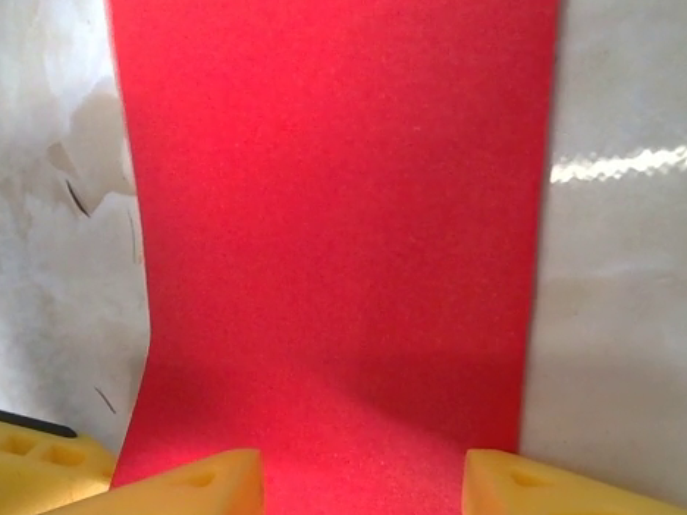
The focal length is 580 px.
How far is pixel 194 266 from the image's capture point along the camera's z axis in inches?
4.91

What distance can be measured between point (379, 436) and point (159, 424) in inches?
2.57

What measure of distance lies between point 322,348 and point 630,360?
0.175ft

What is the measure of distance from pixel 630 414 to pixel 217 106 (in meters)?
0.088

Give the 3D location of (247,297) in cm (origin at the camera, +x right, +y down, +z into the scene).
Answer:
(-1.9, 0.8, 11.7)

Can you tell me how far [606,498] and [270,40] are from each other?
0.087m

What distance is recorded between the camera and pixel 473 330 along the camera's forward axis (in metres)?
0.088

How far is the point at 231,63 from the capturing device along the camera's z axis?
0.353 feet

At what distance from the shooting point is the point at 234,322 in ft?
0.395

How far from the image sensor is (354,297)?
0.331 feet

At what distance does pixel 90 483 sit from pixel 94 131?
0.284ft

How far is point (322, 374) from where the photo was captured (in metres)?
0.109

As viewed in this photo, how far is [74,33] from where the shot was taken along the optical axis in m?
0.138

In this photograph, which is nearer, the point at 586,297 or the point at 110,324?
the point at 586,297

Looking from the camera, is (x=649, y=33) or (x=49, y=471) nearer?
(x=649, y=33)

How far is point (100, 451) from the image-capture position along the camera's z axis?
0.518ft

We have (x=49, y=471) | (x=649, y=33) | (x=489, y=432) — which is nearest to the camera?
(x=649, y=33)

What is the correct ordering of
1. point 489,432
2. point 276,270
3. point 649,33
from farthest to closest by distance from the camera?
1. point 276,270
2. point 489,432
3. point 649,33

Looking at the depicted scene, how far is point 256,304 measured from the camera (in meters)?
0.116

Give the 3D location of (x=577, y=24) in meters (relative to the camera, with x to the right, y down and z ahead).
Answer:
(0.029, -0.029, 0.071)

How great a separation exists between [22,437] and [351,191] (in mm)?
117

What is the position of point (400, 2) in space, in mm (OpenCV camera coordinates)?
(8, -37, 84)

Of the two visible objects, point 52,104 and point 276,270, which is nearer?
point 276,270
